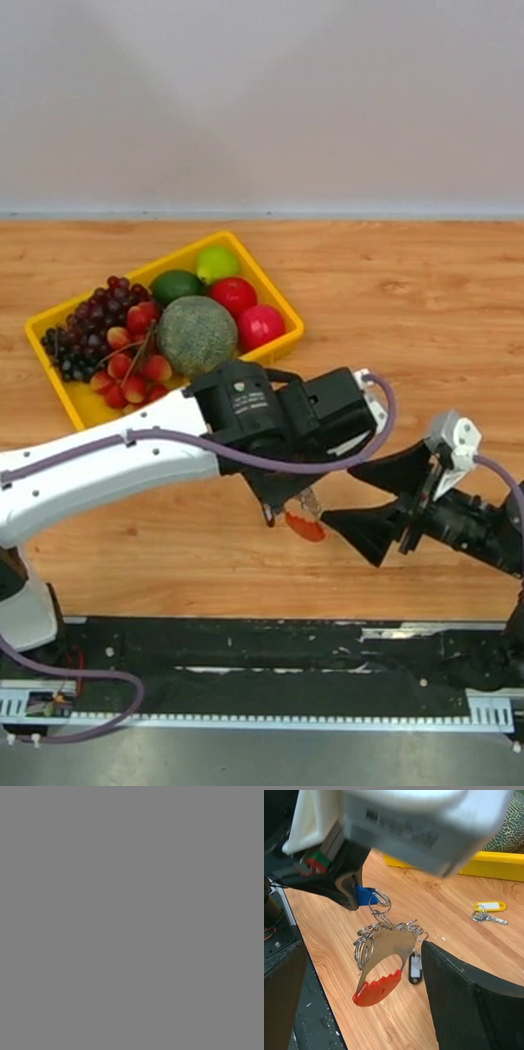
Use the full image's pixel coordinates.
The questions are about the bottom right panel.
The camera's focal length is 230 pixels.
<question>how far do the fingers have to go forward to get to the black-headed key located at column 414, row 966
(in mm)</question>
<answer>Approx. 91 millimeters.</answer>
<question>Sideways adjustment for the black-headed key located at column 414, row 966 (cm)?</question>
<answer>I'd say 8.3 centimeters right.</answer>
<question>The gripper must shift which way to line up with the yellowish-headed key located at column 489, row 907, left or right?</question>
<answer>Right!</answer>
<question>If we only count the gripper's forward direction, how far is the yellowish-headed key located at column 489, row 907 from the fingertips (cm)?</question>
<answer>17.8 centimeters along the approach axis.</answer>
